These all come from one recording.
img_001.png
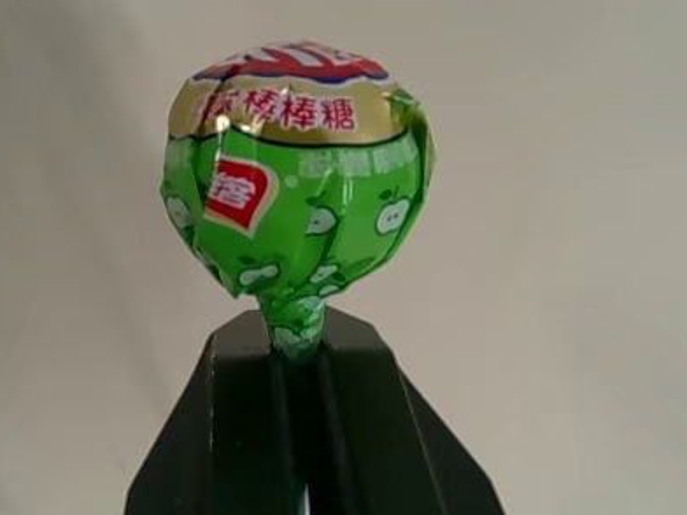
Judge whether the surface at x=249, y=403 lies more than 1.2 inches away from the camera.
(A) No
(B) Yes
B
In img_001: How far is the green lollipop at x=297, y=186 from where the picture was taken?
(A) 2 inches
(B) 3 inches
B
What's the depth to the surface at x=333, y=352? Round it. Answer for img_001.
3 inches.
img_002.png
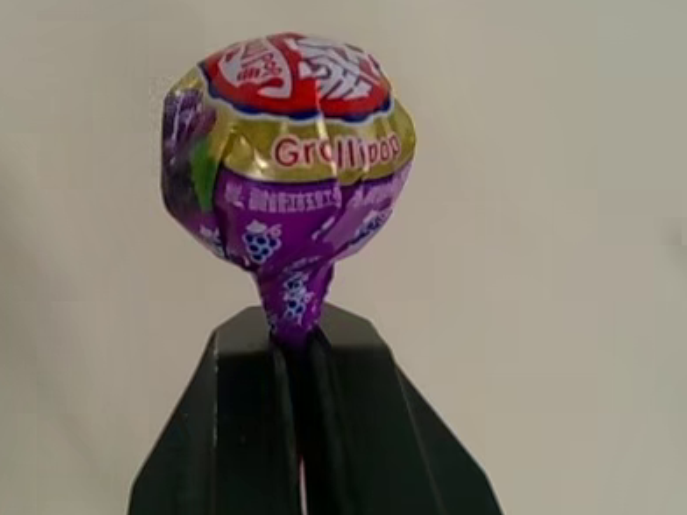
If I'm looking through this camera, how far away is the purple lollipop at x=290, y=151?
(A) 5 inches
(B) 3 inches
B
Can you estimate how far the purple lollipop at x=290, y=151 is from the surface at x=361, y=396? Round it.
1 inch.
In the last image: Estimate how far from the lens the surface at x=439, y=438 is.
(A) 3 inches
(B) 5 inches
A
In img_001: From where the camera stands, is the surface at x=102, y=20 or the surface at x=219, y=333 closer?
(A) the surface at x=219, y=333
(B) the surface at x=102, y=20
A
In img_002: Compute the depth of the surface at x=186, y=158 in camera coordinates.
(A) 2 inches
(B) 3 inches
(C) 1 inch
B
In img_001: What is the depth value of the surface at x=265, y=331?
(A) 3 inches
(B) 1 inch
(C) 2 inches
A
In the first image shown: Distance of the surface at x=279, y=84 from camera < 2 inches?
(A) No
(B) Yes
A
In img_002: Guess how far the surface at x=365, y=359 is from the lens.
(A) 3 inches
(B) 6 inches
A
